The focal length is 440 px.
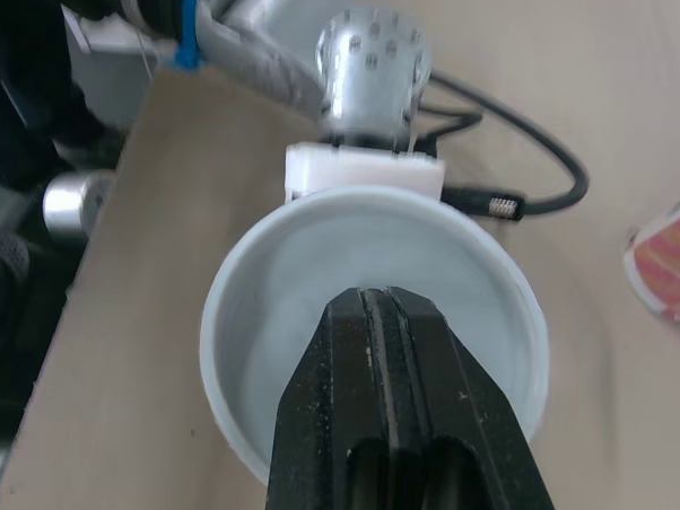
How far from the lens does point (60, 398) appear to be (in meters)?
0.197

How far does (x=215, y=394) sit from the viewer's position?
8.0cm

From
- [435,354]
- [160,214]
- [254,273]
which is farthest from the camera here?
[160,214]

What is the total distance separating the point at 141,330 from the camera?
0.213 meters

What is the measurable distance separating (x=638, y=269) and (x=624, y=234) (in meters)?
0.026

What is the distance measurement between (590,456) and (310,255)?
204 mm

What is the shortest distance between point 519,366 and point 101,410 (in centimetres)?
18.9

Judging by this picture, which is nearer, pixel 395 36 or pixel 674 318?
pixel 395 36

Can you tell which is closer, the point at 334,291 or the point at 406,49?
the point at 334,291

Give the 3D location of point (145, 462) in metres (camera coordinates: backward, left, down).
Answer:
(-0.192, 0.086, 0.091)

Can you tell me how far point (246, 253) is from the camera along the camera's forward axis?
8.5 cm

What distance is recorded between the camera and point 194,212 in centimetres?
23.8

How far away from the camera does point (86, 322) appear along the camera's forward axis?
0.212 meters

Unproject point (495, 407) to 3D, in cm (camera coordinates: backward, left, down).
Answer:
(-6.2, -2.2, 2.1)

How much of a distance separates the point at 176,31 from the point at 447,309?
207 mm

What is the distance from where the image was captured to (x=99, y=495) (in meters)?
0.185

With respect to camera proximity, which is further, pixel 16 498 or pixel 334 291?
pixel 16 498

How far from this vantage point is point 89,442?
192 mm

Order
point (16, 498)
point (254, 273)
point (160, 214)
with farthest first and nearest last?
point (160, 214), point (16, 498), point (254, 273)

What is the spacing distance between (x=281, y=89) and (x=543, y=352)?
0.185m

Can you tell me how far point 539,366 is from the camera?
80mm

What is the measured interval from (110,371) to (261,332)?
147mm

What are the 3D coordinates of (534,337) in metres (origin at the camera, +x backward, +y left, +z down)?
(-0.080, -0.035, 0.015)
